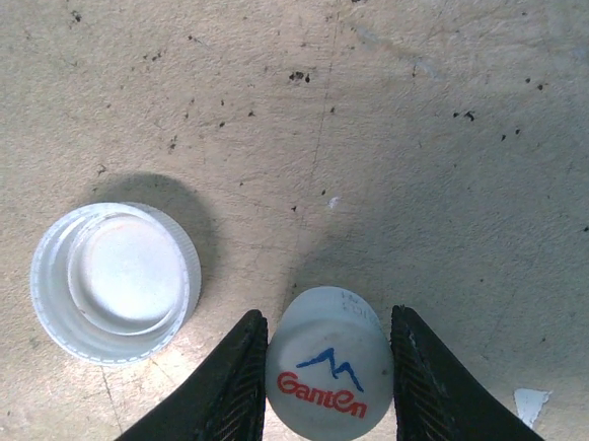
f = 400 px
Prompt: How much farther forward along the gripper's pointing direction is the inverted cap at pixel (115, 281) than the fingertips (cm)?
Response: about 1.2 cm

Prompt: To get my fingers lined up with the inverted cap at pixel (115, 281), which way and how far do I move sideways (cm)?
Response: 5.8 cm to the left

